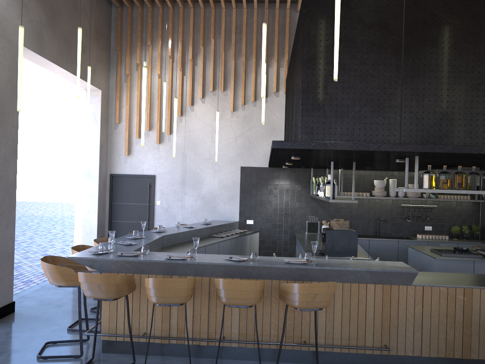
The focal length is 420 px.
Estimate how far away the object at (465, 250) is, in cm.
680.9
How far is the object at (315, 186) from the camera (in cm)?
886.3
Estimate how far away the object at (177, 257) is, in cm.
456.7
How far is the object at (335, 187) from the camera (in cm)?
678.6
